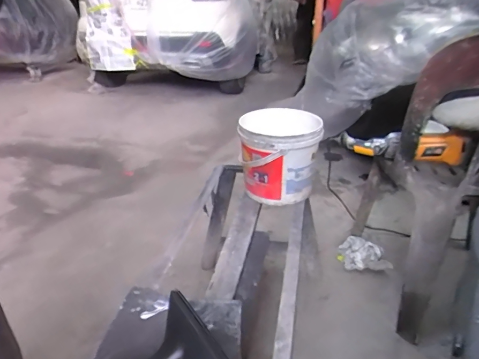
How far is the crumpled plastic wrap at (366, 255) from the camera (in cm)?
126.0
